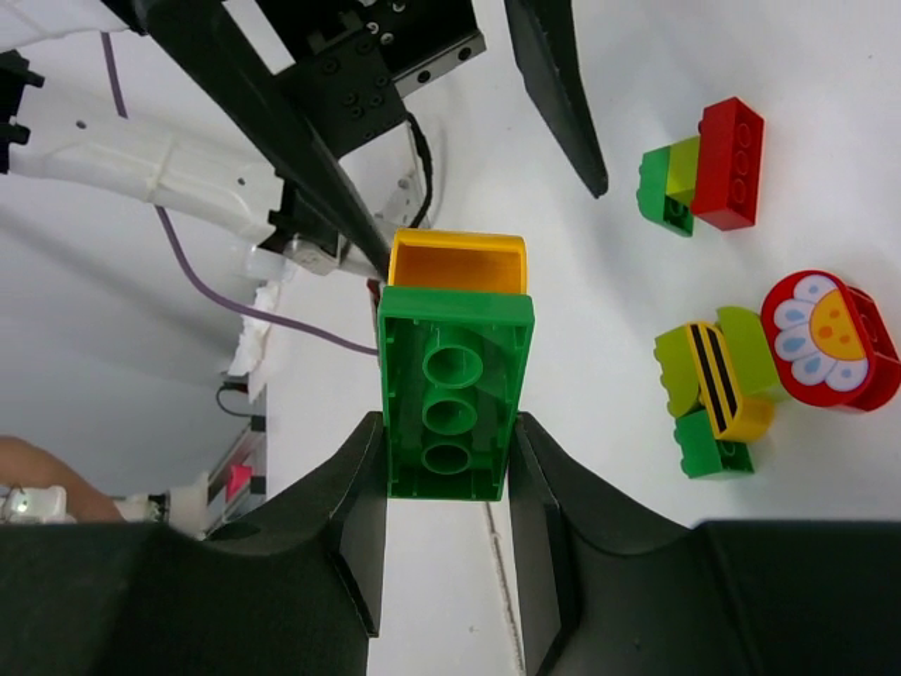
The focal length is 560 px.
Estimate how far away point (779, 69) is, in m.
0.311
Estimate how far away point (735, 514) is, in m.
0.286
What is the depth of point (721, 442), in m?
0.277
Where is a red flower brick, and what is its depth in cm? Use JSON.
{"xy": [831, 338], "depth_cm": 23.6}
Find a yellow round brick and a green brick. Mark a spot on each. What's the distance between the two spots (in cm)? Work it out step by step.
Yellow round brick: pixel (458, 261), depth ≈ 13.5 cm
Green brick: pixel (454, 387), depth ≈ 12.1 cm
Offset across the image ≈ 3.0 cm
Depth offset = 13.5 − 12.1 = 1.4 cm
Straight-line distance = √(offset across the image² + depth offset²) = √(3.0² + 1.4²) = 3.3 cm
